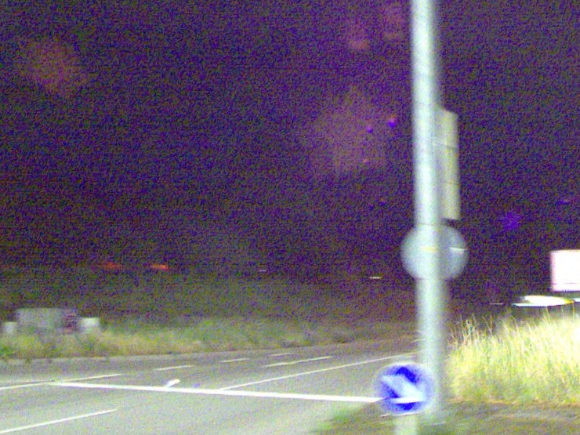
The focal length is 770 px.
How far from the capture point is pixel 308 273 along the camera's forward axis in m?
47.9

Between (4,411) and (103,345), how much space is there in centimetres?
1136

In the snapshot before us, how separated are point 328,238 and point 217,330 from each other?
80.0ft

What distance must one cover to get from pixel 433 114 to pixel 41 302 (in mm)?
24015

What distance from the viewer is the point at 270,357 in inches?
780

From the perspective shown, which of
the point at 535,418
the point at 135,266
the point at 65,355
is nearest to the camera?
the point at 535,418

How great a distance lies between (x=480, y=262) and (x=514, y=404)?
60.3m

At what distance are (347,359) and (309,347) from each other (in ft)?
15.8

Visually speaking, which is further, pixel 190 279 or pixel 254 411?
pixel 190 279

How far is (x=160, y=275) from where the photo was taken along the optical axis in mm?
33867

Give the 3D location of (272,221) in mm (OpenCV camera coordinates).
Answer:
(-1043, 294, 48888)

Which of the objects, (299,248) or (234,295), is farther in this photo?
(299,248)

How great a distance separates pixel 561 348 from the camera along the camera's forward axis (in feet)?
38.3

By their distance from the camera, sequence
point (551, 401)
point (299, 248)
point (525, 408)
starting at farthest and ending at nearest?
point (299, 248)
point (551, 401)
point (525, 408)

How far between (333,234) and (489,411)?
135 ft

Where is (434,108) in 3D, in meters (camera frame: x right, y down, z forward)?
(1.29, -0.93, 6.86)

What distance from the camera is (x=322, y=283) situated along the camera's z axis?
151 ft

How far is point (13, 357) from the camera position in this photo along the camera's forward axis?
1914 cm

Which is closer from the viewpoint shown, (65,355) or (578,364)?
(578,364)

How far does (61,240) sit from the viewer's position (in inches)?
1402

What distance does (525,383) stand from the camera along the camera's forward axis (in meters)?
11.0

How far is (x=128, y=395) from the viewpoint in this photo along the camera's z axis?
1190cm

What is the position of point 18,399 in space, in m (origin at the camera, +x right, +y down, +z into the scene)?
(-3.88, 2.53, 11.39)
